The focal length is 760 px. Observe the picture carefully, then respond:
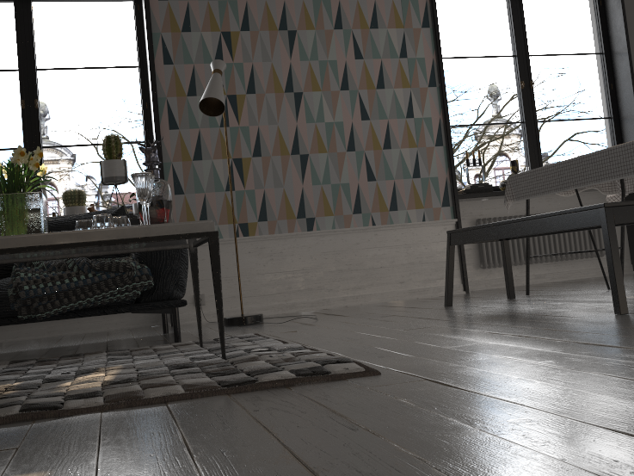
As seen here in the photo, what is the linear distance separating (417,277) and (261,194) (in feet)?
4.57

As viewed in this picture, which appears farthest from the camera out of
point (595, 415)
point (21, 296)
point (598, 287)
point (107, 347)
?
point (598, 287)

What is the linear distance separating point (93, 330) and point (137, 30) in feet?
7.54

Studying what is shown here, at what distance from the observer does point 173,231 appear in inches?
104

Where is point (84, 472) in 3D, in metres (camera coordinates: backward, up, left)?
(-1.26, -0.39, 0.38)

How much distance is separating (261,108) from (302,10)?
0.86 meters

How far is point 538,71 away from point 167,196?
137 feet

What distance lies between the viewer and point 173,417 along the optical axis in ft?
5.68

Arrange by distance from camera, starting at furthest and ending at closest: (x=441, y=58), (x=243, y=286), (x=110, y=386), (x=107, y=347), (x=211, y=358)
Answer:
(x=441, y=58) → (x=243, y=286) → (x=107, y=347) → (x=211, y=358) → (x=110, y=386)

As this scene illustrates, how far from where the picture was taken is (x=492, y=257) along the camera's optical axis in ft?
21.1

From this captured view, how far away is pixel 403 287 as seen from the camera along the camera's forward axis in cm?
598

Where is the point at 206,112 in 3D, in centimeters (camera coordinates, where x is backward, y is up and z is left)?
(-470, 78, 69)

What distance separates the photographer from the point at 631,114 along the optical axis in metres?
6.67

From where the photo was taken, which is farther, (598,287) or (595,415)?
(598,287)

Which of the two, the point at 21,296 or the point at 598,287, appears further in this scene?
the point at 598,287

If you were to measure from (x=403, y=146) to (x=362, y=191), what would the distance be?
1.65 feet

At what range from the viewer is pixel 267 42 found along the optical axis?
19.1ft

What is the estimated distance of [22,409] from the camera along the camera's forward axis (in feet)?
6.16

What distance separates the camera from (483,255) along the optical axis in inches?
252

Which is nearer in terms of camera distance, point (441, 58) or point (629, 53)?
point (441, 58)

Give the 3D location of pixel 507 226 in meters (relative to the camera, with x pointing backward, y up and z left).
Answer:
(-3.95, 0.06, -0.98)

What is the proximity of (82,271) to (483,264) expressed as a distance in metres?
3.66

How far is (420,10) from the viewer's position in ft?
20.3
